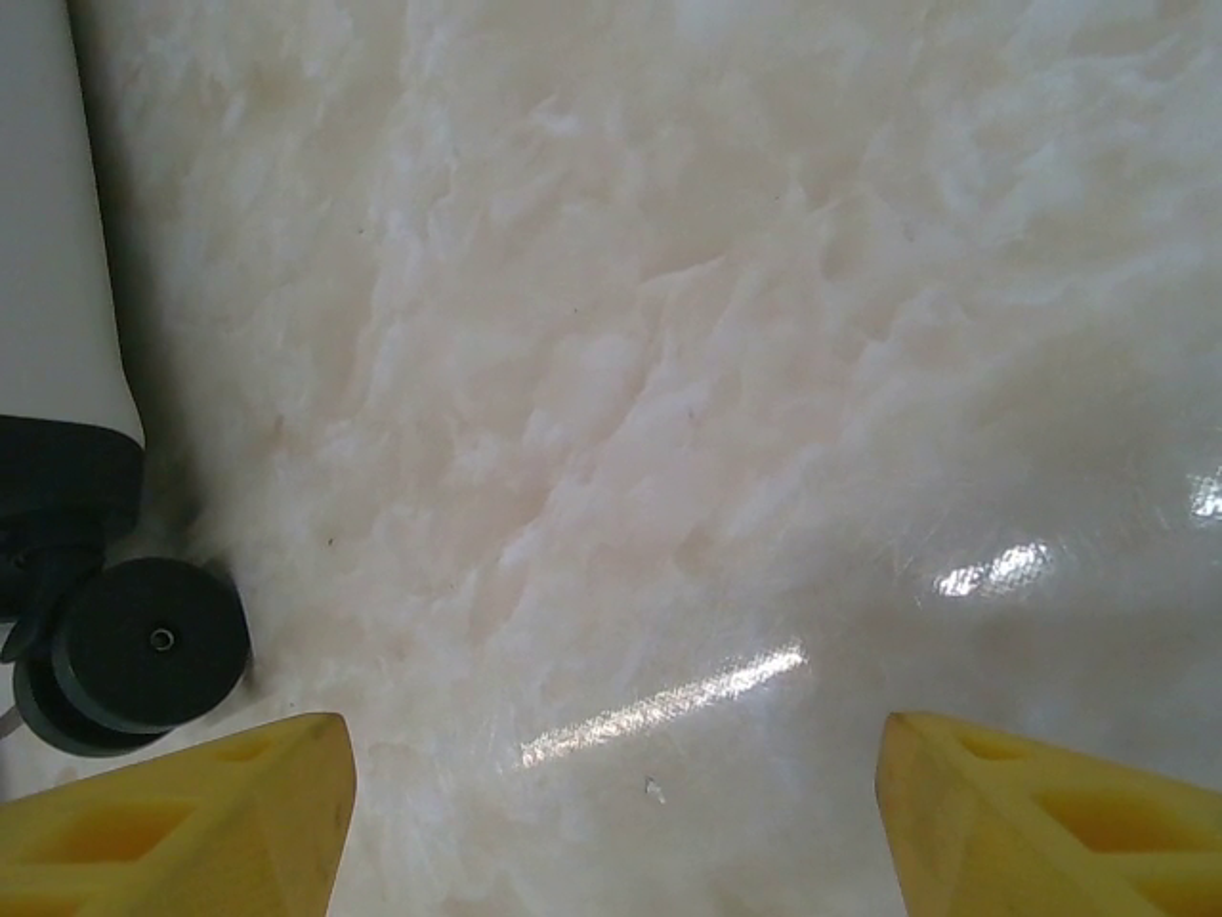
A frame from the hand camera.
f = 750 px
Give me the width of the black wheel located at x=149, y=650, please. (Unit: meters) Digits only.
0.057
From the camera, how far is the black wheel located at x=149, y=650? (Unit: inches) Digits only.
9.4
